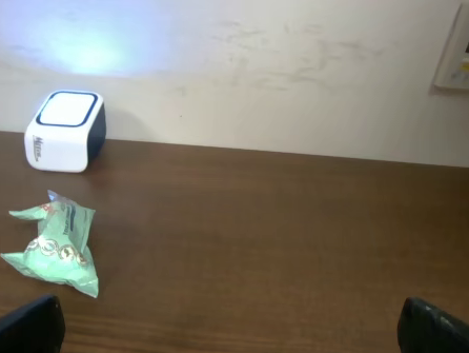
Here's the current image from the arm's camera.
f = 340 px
required lateral move for the green packet at (54, 261) = left
the green packet at (54, 261) distance from lens = 29.7 centimetres
